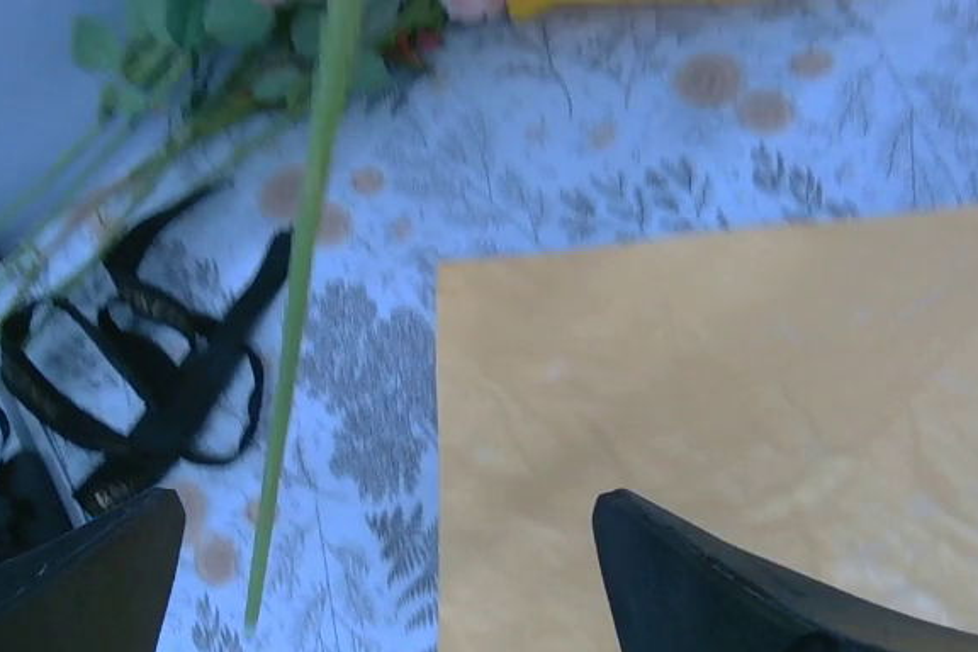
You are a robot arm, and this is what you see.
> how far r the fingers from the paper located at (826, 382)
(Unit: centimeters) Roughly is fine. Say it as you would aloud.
thirty centimetres
